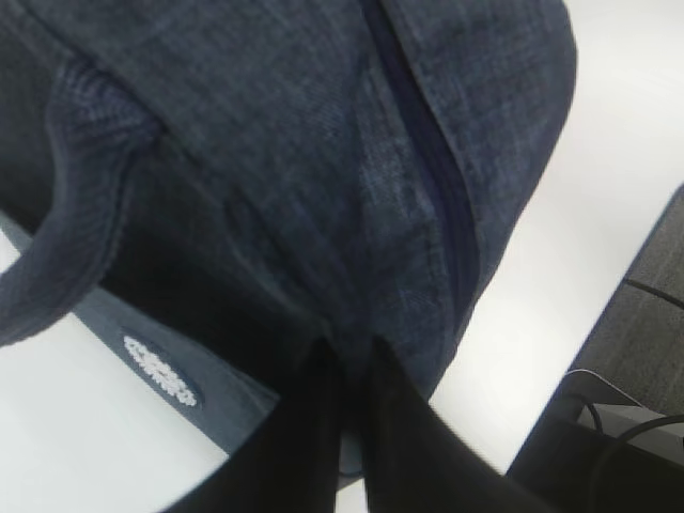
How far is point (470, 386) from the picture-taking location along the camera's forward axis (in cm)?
25.6

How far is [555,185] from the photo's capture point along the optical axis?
11.79 inches

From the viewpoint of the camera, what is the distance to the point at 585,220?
0.293 meters

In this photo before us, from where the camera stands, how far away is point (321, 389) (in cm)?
9.3

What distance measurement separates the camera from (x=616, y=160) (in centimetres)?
31.1

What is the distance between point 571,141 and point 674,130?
6.8 cm

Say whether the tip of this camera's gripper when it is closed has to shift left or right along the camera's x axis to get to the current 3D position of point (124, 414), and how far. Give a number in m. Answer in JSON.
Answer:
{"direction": "left", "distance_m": 0.102}

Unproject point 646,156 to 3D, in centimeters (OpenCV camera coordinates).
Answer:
(18.0, -4.9, 31.4)

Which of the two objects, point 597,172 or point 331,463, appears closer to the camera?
point 331,463

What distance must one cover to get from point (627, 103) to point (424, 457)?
0.320m

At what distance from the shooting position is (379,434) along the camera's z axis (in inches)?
3.25

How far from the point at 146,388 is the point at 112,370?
19 mm

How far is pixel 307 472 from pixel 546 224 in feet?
0.823

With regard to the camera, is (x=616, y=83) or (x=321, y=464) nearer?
(x=321, y=464)

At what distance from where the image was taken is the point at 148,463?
237 mm

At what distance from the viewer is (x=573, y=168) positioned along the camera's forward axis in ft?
1.000

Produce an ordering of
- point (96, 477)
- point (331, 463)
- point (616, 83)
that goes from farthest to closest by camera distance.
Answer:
1. point (616, 83)
2. point (96, 477)
3. point (331, 463)

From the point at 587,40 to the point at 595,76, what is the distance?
0.028m

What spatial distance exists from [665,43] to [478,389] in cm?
25.9

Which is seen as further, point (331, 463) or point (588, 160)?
point (588, 160)

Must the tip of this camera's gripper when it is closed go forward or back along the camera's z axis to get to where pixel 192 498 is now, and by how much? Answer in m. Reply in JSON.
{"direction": "back", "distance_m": 0.056}

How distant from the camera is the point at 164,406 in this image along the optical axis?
246mm

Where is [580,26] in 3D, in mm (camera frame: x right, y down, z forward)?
(153, -136, 340)

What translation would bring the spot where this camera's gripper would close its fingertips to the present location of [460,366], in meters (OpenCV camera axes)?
(0.056, 0.031, 0.140)

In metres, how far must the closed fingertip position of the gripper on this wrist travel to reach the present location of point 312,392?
0.029

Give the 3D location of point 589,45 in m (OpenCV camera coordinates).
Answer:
(0.156, -0.122, 0.335)

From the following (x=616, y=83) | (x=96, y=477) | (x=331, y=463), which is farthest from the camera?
(x=616, y=83)
